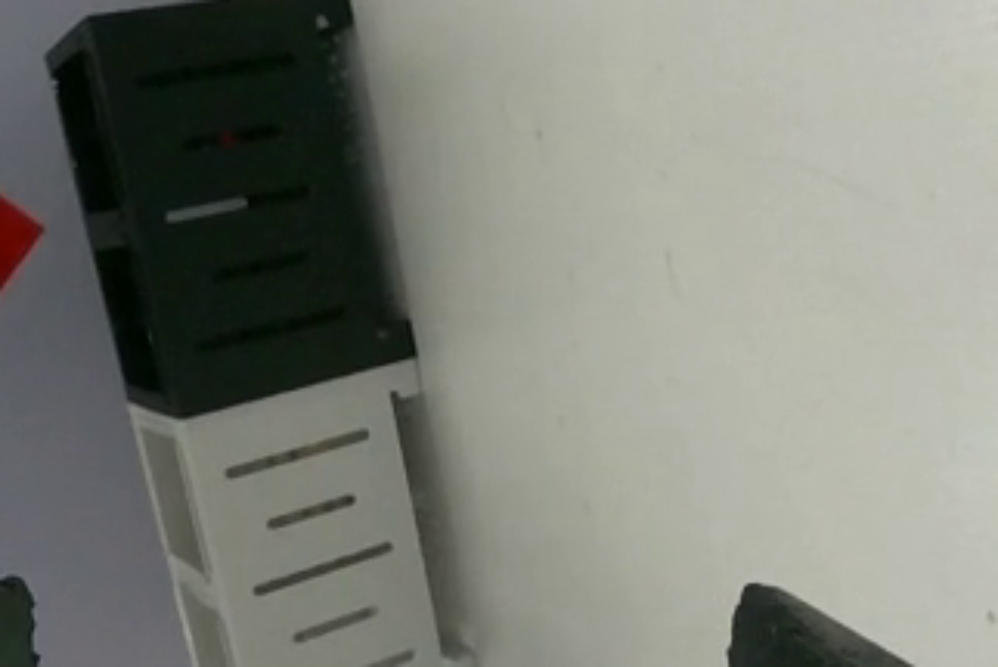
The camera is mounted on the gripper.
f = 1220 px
1. Rotating the image by a full turn, which half holds the black container located at (206,116), right or left?
left
2. Going by the picture, should the white container located at (283,494) be shifted left or right to make it more off-centre?
left
3. If the camera had to dodge the white container located at (283,494), which way should it dodge, left or right?
right
